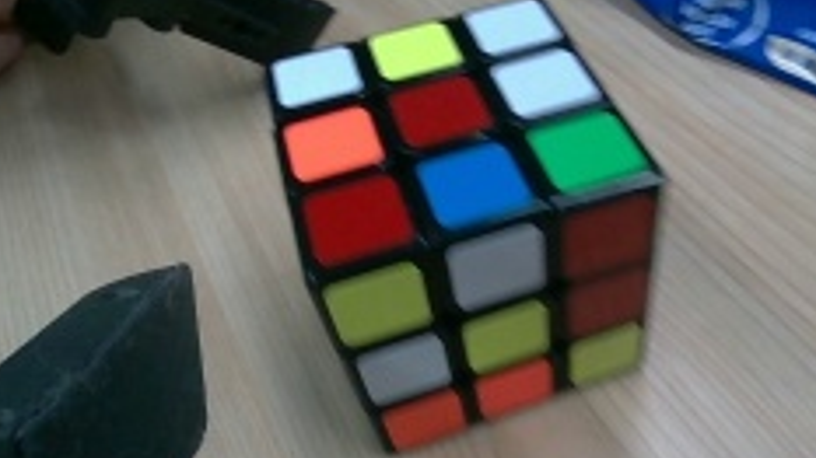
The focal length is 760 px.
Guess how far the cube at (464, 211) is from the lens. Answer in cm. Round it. 12
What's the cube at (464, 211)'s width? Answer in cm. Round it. 6
